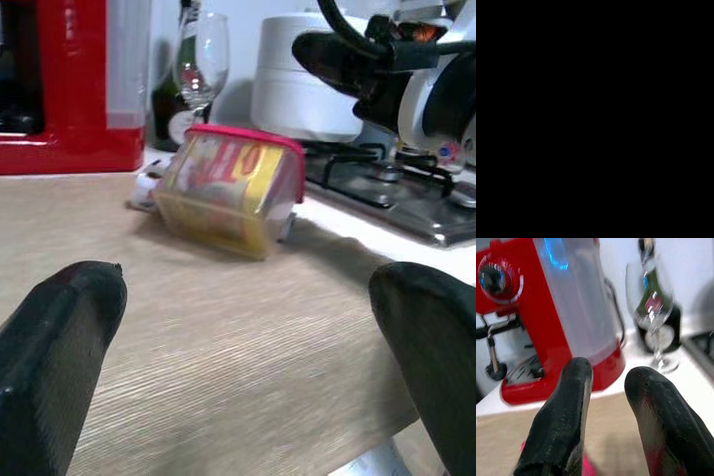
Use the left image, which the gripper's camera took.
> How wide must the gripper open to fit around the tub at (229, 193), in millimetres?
roughly 96mm
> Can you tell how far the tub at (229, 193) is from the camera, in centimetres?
roughly 26.1cm
